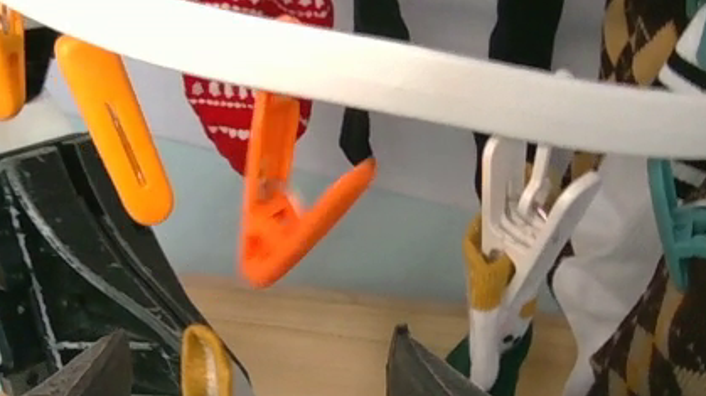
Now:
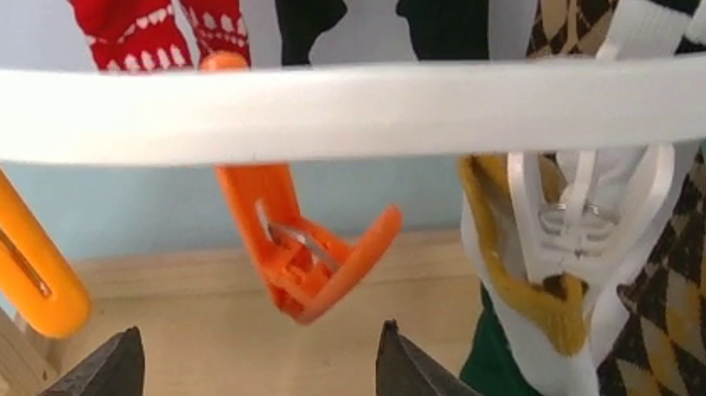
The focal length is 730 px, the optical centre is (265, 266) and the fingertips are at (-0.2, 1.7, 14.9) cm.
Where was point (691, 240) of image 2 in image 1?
[654, 299]
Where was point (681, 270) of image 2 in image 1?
[644, 324]
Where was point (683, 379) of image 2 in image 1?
out of view
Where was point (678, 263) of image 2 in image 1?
[643, 319]
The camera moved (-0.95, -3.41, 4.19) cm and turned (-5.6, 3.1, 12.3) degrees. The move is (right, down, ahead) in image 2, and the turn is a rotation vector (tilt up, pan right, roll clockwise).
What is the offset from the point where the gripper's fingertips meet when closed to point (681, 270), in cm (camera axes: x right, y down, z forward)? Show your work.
Same point in image 1: (644, 324)
Lens distortion: small
With the camera's turn undone = (644, 324) rotated by (5.6, -3.1, -12.3) degrees = (592, 177)
Parallax in y = 177 − 270 = -93 px
Pixels from centre = 177 − 266 = -89 px
Depth = (focal length × move down − pixels from centre × move ahead) / parallax = (730 × (-3.41) − (-89) × 4.19) / (-93) = (-2489.3 − (-372.91)) / (-93) = -2116.39 / (-93) = 22.8 cm
Right of the camera = (x − centre x) × depth / focal length = (681 − 265) × 22.8 / 730 = 13.0 cm
Down from the camera = (y − centre y) × depth / focal length = (270 − 266) × 22.8 / 730 = 0.1 cm
From the fingertips = (right, down, depth) − fingertips = (13.0, 0.1, 22.8) − (-0.2, 1.7, 14.9) = (13.2, -1.6, 7.9) cm
Would closing now pinch that exact spot? no
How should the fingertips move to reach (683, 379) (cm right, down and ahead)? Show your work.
Same point in image 1: out of view, so can't triangulate
Depth by eye ≈ 23.2 cm
Right of the camera = (x − centre x) × depth / focal length = (683 − 265) × 23.2 / 730 = 13.3 cm
Down from the camera = (y − centre y) × depth / focal length = (379 − 266) × 23.2 / 730 = 3.6 cm
From the fingertips = (right, down, depth) − fingertips = (13.3, 3.6, 23.2) − (-0.2, 1.7, 14.9) = (13.5, 1.9, 8.3) cm
Would closing now pinch that exact spot? no
